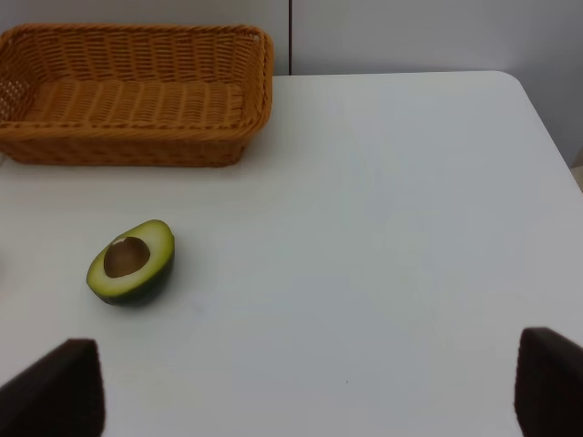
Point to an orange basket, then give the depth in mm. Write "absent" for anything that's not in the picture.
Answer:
137,145, 523 mm
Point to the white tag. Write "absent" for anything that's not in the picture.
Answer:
absent
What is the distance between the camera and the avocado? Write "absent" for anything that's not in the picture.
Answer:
From where the picture was taken, the avocado is about 430 mm away.
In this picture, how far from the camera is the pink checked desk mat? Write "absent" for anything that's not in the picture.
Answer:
absent
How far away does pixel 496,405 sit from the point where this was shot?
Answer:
Pixel 496,405 is at a depth of 401 mm.
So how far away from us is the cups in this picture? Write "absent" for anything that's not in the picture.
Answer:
absent
